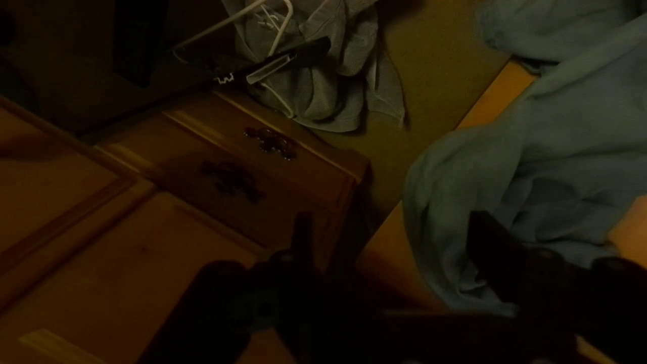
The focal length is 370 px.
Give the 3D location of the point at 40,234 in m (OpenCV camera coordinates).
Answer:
(-0.171, 0.030, 0.223)

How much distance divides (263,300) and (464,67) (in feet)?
2.338

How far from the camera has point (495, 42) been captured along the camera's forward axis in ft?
1.100

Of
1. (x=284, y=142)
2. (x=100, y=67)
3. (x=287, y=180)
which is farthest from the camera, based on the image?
(x=100, y=67)

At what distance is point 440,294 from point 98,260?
33.7 centimetres

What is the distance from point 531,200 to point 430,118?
0.447 meters

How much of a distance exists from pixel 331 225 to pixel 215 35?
45.2 centimetres

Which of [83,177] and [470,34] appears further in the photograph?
[470,34]

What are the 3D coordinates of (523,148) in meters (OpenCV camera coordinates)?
(0.162, -0.030, 0.305)

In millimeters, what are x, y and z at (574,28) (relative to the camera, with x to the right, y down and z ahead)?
(200, -125, 298)

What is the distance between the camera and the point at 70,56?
35.31 inches

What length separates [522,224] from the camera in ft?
1.217

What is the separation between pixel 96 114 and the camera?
96.4 cm

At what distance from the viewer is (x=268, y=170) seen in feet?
2.097

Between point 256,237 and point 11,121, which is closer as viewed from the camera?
point 11,121

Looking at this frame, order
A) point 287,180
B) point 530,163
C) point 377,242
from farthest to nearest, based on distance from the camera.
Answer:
point 287,180 → point 377,242 → point 530,163

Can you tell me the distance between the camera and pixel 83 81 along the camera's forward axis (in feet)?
3.033

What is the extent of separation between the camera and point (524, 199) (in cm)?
34.0

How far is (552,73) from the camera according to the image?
284 mm

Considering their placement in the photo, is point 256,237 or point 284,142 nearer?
point 256,237

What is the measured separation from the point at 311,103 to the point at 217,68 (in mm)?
215

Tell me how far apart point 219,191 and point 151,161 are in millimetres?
102

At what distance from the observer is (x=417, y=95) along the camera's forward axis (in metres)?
0.761
